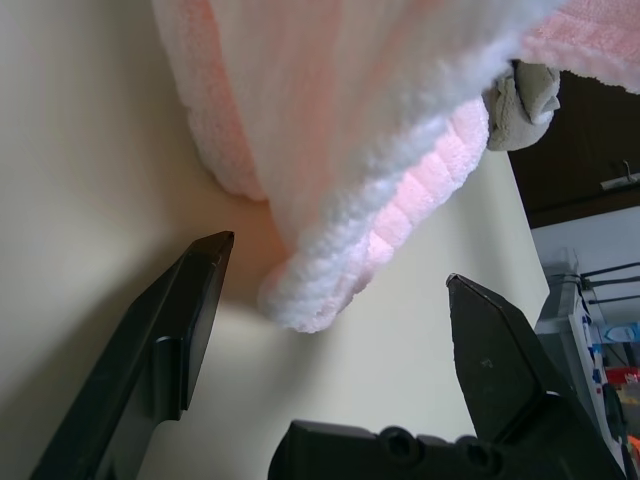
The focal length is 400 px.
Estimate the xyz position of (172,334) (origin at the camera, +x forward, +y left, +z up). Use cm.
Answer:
(7.4, 2.8, -1.7)

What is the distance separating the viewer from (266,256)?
0.146m

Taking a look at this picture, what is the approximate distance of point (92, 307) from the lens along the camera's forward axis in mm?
96

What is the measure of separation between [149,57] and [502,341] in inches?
5.32

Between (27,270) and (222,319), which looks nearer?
(27,270)

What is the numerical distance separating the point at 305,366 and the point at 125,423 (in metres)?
0.087

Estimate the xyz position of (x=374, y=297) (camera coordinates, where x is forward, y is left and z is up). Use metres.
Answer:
(0.190, -0.026, -0.026)

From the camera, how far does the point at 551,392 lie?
0.079 m

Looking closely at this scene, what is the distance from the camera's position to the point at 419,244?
244 mm

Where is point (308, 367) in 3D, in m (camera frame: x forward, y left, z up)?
(0.145, 0.004, -0.046)

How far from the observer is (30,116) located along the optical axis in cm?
9.5

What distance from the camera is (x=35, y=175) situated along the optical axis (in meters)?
0.092

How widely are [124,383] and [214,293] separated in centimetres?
3.8

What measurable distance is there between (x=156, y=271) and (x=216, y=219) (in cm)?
2.9

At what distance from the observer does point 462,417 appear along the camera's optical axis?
228mm

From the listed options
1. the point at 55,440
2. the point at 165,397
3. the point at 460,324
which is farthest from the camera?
the point at 460,324

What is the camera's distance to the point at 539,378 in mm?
82

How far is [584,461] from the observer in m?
0.071

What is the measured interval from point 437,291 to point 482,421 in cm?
15.1

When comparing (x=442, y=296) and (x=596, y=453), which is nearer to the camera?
(x=596, y=453)

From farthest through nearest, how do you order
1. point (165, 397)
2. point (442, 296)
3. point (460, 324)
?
point (442, 296), point (460, 324), point (165, 397)

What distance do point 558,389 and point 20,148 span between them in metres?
0.130

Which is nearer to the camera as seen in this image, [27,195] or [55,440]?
[55,440]
